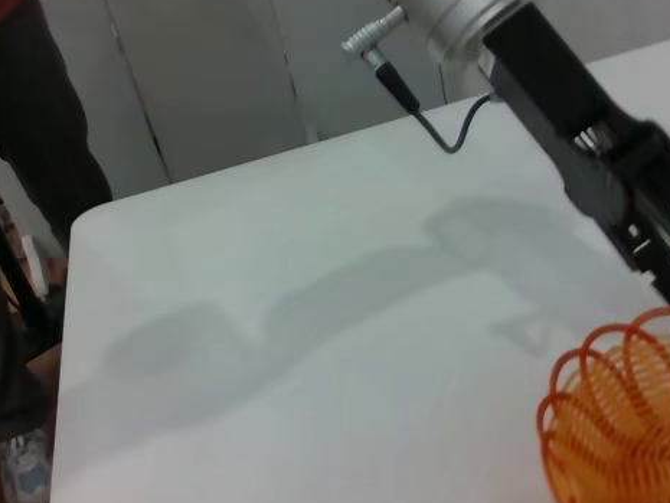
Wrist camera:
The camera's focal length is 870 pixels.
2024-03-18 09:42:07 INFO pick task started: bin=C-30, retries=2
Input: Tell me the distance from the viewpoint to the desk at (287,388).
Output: Around 437 mm
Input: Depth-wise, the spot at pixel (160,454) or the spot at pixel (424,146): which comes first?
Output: The spot at pixel (160,454)
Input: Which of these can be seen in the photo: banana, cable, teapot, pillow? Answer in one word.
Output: Cable
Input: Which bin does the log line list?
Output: Bin C-30
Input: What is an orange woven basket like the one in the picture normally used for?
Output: Holding or carrying small items
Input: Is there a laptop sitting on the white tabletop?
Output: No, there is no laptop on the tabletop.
